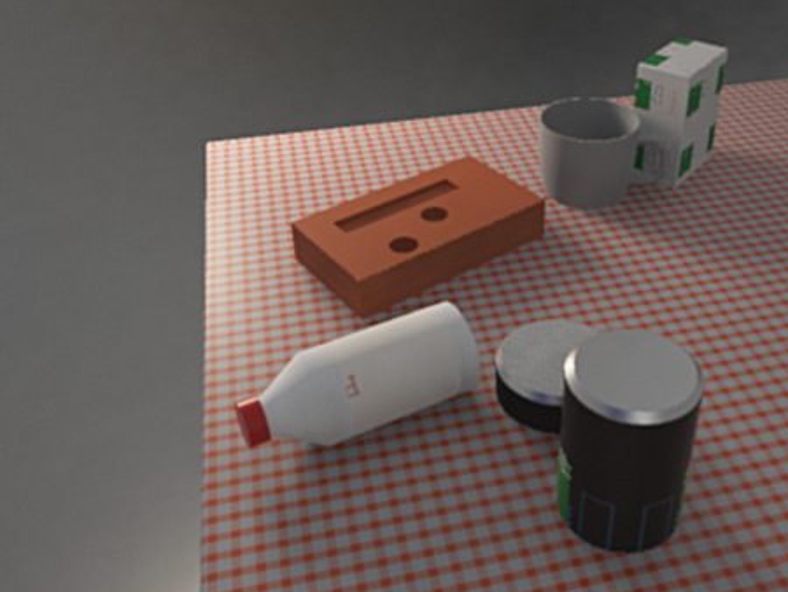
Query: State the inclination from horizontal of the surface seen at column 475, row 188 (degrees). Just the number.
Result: 0
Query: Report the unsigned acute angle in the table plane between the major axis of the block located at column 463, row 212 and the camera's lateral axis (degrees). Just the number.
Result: 34
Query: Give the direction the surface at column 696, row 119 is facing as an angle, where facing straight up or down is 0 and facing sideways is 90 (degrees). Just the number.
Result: 90
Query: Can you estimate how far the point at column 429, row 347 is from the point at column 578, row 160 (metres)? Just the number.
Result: 0.281
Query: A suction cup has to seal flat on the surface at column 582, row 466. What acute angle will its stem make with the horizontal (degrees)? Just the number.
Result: 0
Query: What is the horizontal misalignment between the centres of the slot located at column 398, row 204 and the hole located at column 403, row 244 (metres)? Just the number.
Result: 0.062
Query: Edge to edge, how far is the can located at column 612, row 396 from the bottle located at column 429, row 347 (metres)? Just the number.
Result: 0.081
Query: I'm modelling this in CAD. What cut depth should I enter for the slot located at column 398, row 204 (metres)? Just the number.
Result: 0.006
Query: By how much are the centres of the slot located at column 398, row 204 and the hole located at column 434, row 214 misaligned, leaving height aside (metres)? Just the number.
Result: 0.035
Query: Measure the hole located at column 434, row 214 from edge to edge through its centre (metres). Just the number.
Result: 0.024
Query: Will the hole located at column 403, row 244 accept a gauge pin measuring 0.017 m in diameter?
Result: Yes
